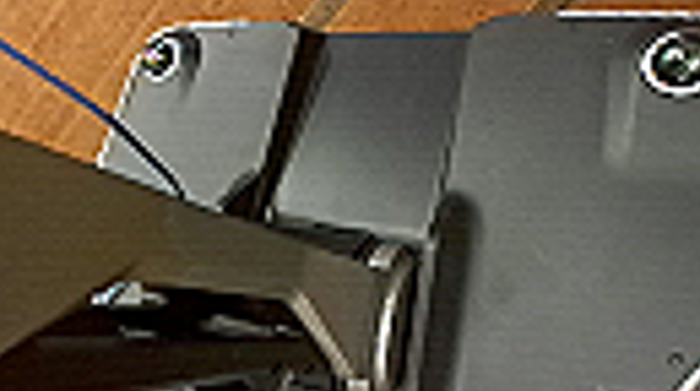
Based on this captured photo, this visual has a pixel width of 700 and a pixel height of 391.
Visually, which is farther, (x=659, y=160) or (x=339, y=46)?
(x=339, y=46)

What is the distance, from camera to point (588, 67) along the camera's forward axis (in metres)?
0.397

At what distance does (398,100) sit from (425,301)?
205mm

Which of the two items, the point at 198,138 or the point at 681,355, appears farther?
the point at 198,138

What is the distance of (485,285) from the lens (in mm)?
386

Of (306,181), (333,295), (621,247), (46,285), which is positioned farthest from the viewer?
(306,181)

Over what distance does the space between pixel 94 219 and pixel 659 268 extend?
1.213ft

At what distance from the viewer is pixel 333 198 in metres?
0.494

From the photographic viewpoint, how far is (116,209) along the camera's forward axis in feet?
0.601

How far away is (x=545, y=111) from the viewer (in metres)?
0.402

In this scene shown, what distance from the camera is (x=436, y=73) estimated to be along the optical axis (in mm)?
481

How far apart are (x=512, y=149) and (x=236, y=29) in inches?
13.70

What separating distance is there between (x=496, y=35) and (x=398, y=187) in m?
0.162

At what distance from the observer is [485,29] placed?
435mm

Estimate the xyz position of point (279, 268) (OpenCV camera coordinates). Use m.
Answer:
(-0.038, 0.040, 0.268)

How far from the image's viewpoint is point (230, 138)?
52.9 cm

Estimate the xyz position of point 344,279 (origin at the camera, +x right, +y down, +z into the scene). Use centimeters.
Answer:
(-0.3, 5.4, 31.7)

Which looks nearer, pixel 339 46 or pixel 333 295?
pixel 333 295

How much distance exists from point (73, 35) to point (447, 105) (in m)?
0.971

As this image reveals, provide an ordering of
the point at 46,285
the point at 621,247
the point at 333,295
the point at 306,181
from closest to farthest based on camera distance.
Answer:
the point at 46,285 < the point at 333,295 < the point at 621,247 < the point at 306,181

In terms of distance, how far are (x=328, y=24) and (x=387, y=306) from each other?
0.626 metres

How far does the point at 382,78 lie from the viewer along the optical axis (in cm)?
50.5

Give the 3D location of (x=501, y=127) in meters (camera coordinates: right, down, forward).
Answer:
(0.130, -0.058, 0.412)
